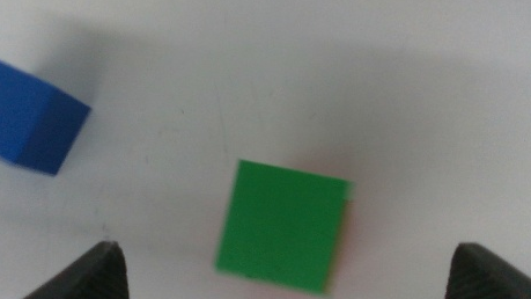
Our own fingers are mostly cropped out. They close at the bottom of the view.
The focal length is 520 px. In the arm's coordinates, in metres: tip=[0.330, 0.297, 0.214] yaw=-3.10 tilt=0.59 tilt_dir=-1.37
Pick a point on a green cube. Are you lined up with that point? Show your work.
Green cube: pixel (286, 210)
Spot straight below the gripper: (299, 277)
Offset right in the image: about -0.006 m
Offset up in the image: about 0.028 m
Image right, in the arm's axes = (cos(yaw), sin(yaw)) = (cos(-3.10), sin(-3.10)) = (-0.999, -0.042)
Image up, in the arm's axes = (-sin(yaw), cos(yaw)) = (0.042, -0.999)
Move = offset right * image right + offset up * image up = -0.006 * (-0.999, -0.042) + 0.028 * (0.042, -0.999) = (0.007, -0.028) m
Goal = tip + move = (0.330, 0.297) + (0.007, -0.028) = (0.337, 0.269) m
Distance to move = sqrt(0.007^2 + (-0.028)^2) = 0.029 m
Lined up (within 0.02 m)? 0.029 >= 0.02, so no
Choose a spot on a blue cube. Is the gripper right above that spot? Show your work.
Blue cube: pixel (14, 115)
Spot straight below the gripper: (299, 277)
Offset right in the image: about -0.160 m
Offset up in the image: about 0.086 m
Image right, in the arm's axes = (cos(yaw), sin(yaw)) = (cos(-3.10), sin(-3.10)) = (-0.999, -0.042)
Image up, in the arm's axes = (-sin(yaw), cos(yaw)) = (0.042, -0.999)
Move = offset right * image right + offset up * image up = -0.160 * (-0.999, -0.042) + 0.086 * (0.042, -0.999) = (0.163, -0.079) m
Goal = tip + move = (0.330, 0.297) + (0.163, -0.079) = (0.493, 0.218) m
Distance to move = sqrt(0.163^2 + (-0.079)^2) = 0.181 m
Lined up (within 0.02 m)? 0.181 >= 0.02, so no
